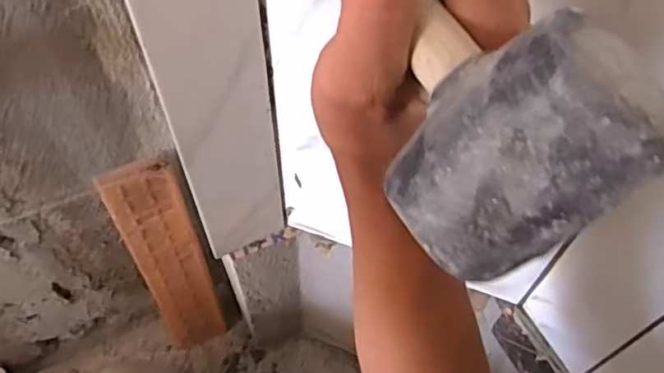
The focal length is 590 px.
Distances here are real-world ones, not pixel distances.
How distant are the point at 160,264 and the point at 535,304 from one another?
0.470 m

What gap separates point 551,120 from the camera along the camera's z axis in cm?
14.7

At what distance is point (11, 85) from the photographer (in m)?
0.515

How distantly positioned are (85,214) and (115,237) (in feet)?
0.259

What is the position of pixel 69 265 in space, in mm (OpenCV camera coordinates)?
(-339, 102, 761)

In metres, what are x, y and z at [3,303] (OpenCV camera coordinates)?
(-0.426, 0.152, 0.765)

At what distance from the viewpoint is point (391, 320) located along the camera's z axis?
0.319m

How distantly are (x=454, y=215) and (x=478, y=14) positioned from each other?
2.60 inches

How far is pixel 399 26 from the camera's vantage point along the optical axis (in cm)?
17.9

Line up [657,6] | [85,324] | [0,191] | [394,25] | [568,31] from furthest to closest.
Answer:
[85,324]
[0,191]
[657,6]
[394,25]
[568,31]

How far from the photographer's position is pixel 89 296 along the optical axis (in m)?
0.845

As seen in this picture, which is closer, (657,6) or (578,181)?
(578,181)

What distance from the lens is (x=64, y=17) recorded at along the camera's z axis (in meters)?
0.486

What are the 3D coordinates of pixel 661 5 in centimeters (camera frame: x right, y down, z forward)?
(16.6, -9.1, 29.6)

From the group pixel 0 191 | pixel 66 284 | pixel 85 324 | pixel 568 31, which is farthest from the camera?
pixel 85 324

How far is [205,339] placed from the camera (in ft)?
3.091

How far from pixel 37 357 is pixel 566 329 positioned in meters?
0.777

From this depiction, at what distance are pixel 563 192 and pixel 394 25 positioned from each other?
6.9cm

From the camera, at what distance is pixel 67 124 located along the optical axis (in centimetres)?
57.8

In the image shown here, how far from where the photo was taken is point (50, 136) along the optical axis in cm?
58.2

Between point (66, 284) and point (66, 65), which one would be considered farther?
point (66, 284)

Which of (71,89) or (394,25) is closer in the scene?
(394,25)
